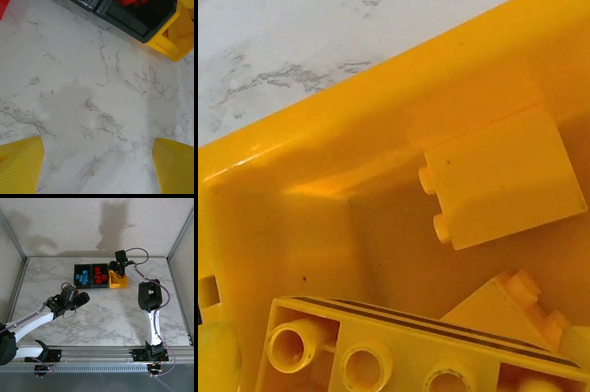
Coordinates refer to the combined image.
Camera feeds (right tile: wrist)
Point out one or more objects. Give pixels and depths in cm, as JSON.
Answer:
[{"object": "yellow lego", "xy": [419, 382], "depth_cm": 7.9}, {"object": "yellow container", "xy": [375, 92], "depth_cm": 9.5}]

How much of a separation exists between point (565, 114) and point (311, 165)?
0.080 meters

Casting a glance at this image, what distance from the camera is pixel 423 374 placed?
0.079 metres

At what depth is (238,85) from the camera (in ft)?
0.684

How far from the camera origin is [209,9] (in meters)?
0.219

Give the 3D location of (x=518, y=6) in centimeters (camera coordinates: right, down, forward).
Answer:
(2.4, -3.7, 8.4)

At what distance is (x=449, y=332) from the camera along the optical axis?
85mm

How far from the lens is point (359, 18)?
0.185 m

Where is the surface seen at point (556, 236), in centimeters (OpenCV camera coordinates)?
(5.4, 1.3, 14.7)

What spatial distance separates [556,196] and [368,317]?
0.064m

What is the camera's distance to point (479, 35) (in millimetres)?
88

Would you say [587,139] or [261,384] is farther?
[587,139]

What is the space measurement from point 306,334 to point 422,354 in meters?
0.023

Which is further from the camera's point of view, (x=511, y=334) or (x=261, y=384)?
(x=511, y=334)

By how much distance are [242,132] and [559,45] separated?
0.244 feet

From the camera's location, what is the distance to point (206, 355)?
81 mm

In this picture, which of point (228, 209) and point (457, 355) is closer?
point (457, 355)

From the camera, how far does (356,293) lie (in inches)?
6.07
